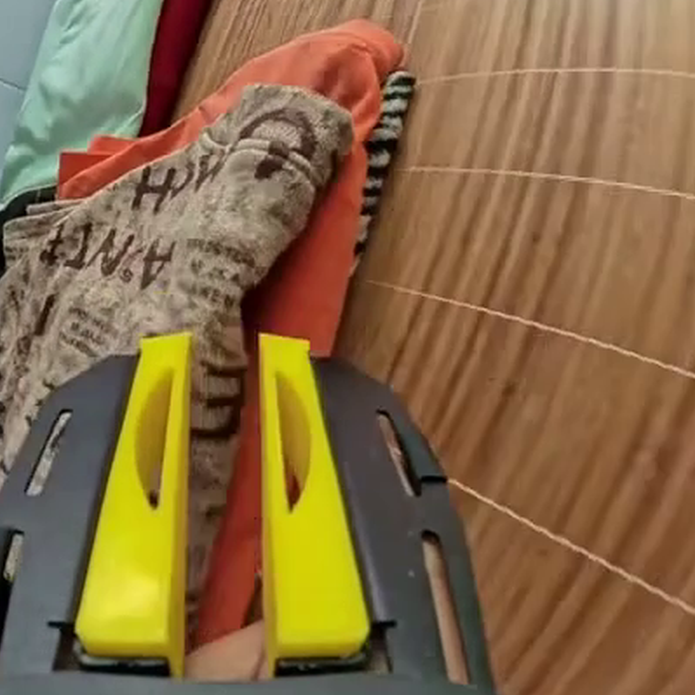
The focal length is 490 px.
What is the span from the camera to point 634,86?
0.173 meters

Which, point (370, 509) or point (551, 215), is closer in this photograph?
point (370, 509)

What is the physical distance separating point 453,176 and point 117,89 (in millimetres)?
372

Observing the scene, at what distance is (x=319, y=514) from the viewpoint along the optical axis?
0.253ft

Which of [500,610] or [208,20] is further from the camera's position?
[208,20]

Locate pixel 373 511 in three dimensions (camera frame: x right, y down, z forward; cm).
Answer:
(0.5, 2.7, 7.9)

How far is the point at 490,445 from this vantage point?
18.7cm

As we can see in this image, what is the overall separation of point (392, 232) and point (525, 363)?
0.305 ft

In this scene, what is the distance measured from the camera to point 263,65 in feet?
0.966

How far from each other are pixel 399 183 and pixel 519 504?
15.8 cm

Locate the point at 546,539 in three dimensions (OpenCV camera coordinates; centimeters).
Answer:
(7.5, 6.7, 16.4)

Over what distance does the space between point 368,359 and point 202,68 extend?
0.349 metres

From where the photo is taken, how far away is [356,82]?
0.766 feet

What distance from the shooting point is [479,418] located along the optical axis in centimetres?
19.2

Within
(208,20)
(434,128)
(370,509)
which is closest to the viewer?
(370,509)

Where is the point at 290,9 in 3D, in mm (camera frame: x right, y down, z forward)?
(-33, -269, 337)

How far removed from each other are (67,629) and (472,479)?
0.528ft

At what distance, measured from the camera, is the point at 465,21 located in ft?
0.757

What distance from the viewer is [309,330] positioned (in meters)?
0.225

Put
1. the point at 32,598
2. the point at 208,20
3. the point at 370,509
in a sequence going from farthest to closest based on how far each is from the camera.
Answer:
the point at 208,20 → the point at 370,509 → the point at 32,598

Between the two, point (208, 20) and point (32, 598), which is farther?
point (208, 20)

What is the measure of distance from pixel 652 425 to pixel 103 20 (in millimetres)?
610

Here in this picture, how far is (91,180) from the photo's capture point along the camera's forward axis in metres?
0.360
